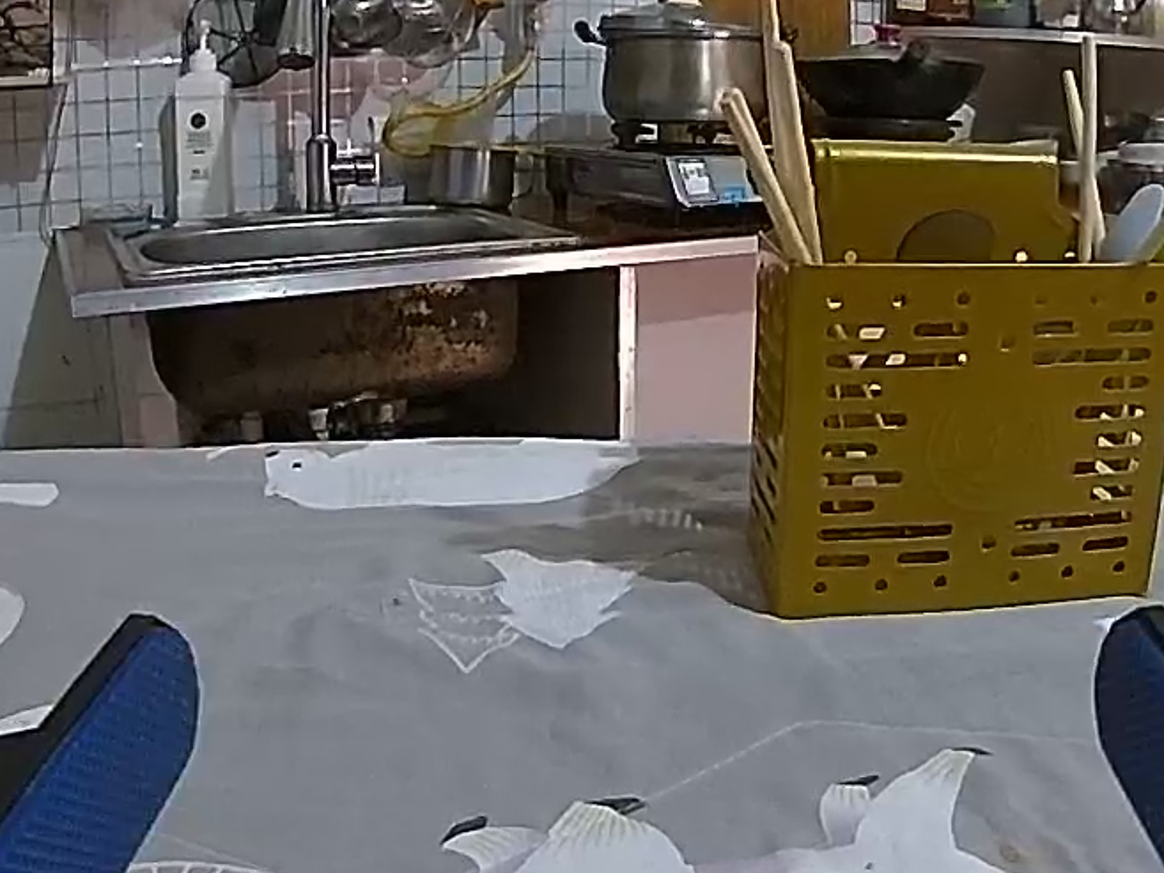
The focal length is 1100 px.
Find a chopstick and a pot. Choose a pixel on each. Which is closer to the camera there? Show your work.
Chopstick: pixel (782, 225), depth ≈ 34.3 cm
Pot: pixel (674, 57), depth ≈ 146.6 cm
Depths: 34.3 < 146.6
Closer: chopstick
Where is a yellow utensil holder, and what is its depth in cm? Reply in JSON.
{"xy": [959, 425], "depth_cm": 36.5}
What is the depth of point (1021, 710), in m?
0.304
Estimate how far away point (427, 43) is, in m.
1.603
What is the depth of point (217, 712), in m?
0.298
